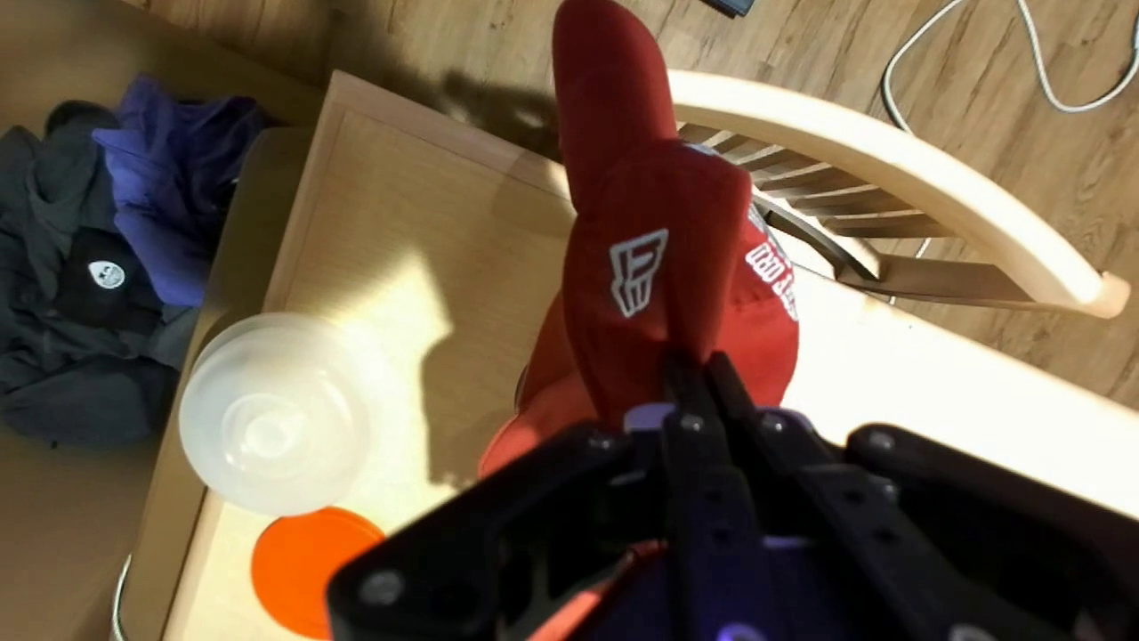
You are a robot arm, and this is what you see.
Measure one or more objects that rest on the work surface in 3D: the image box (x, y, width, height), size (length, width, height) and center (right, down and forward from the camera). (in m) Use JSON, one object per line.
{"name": "translucent plastic bowl", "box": [179, 313, 192, 202], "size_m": [0.185, 0.157, 0.064], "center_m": [-0.272, 0.088, 0.621]}

